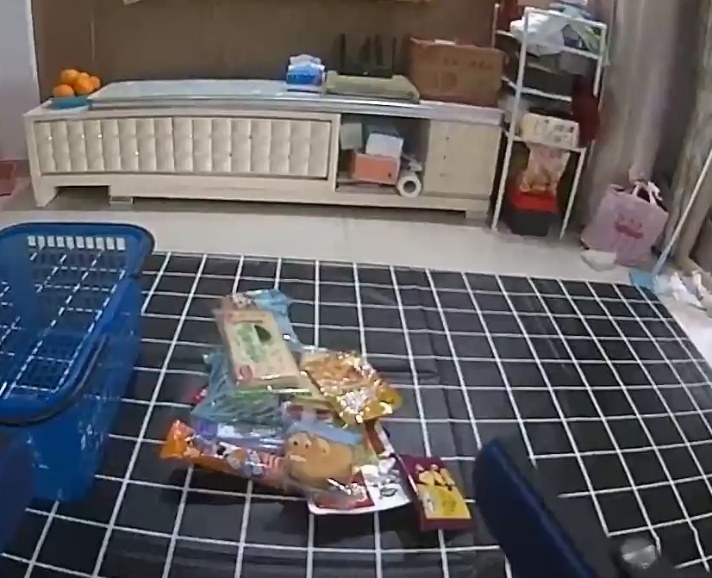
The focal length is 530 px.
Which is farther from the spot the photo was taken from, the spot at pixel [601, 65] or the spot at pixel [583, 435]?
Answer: spot at pixel [601, 65]
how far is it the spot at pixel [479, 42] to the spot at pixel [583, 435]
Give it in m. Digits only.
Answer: 1.86
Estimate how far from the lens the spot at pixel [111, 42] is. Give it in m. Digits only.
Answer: 1.81
